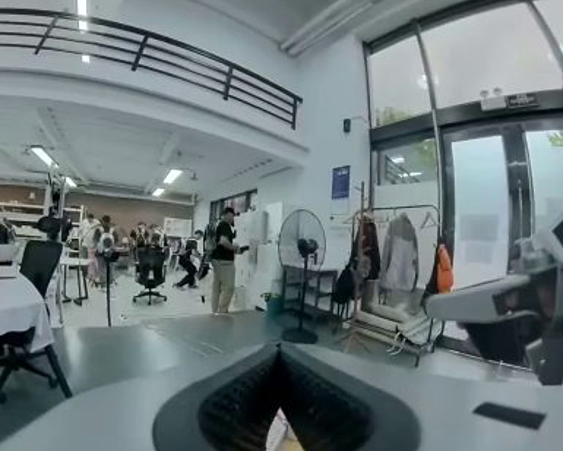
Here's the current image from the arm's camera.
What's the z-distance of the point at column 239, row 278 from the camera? Approximately 4.01 metres
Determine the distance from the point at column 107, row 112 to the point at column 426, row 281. Approximately 3.91 metres
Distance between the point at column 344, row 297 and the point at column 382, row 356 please Approximately 0.81 metres
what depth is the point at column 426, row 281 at Approximately 2.09 metres
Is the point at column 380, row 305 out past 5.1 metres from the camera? No
